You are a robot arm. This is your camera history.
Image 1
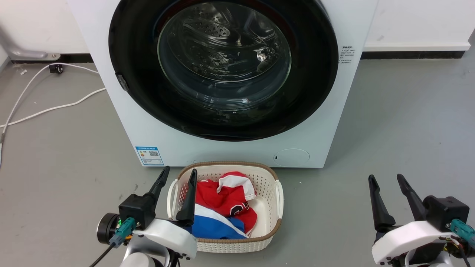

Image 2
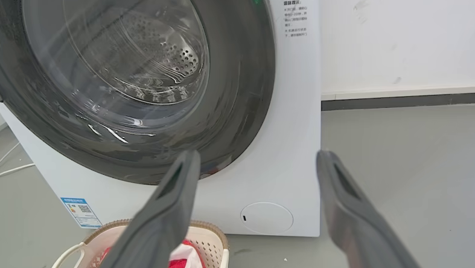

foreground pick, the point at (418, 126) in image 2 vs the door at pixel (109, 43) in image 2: door at pixel (109, 43) in image 2
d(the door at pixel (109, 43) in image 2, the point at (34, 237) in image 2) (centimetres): 64.3
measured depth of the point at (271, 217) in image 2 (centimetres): 62.5
